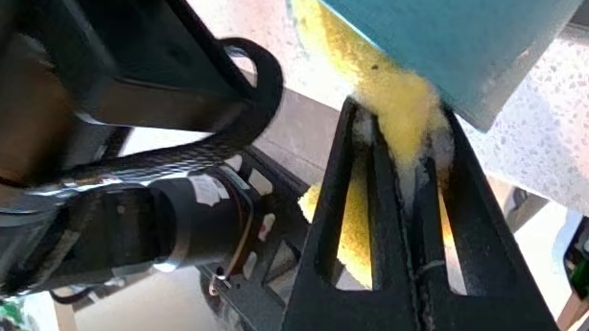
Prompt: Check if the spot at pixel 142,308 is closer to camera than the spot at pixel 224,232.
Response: No.

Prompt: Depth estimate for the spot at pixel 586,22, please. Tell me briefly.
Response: Depth: 31.8 centimetres.

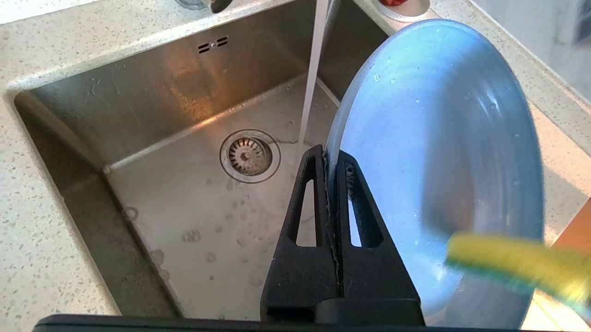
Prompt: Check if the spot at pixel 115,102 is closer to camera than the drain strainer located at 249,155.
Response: Yes.

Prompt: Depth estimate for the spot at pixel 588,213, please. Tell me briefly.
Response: Depth: 41.2 centimetres.

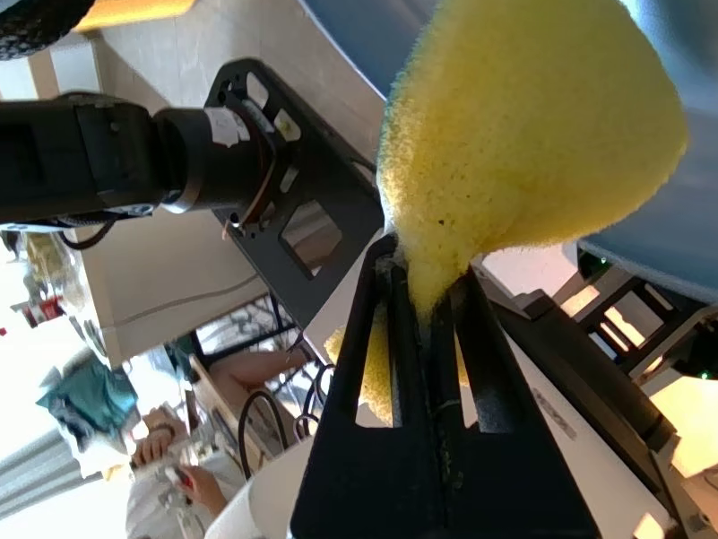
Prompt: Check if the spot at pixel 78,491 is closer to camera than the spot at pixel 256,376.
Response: No.

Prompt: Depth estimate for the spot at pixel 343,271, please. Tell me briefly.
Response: Depth: 47.5 centimetres.

